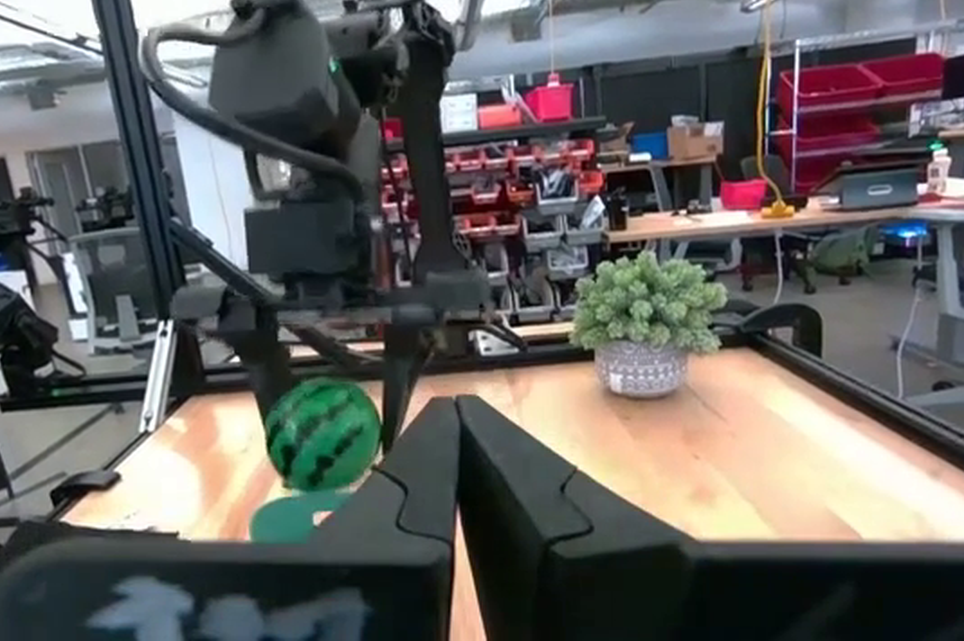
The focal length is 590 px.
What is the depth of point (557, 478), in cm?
7.1
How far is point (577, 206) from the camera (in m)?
2.114
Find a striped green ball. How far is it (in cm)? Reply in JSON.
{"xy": [323, 424], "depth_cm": 28.6}
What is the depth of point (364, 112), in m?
0.352
